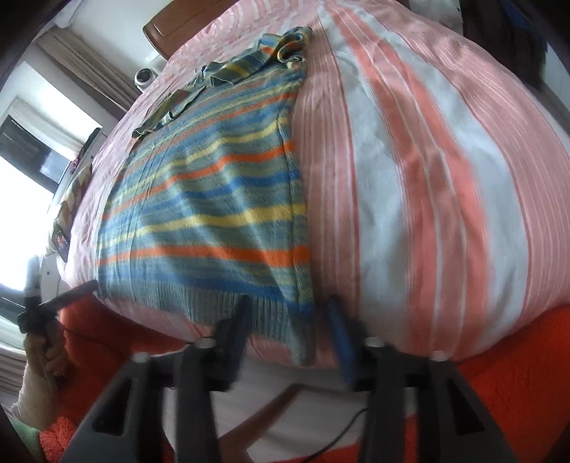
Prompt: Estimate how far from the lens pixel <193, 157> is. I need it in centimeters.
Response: around 19.3cm

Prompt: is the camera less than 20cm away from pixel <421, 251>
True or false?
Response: true

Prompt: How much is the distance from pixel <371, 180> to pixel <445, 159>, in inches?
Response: around 2.2in

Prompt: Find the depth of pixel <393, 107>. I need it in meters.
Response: around 0.137m

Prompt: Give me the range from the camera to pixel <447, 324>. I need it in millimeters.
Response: around 83mm

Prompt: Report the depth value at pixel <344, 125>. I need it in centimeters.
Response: around 14.8cm

